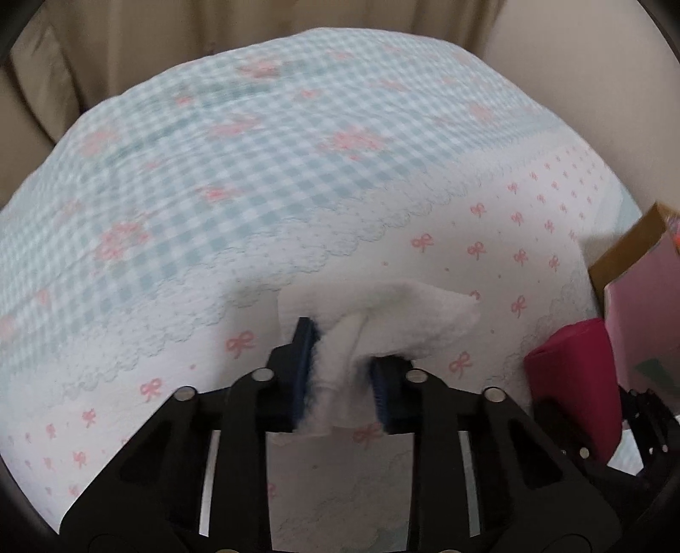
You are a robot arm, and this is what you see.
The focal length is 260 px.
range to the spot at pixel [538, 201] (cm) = 20
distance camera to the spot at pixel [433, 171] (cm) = 20
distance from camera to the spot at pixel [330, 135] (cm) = 21
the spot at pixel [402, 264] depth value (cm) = 15
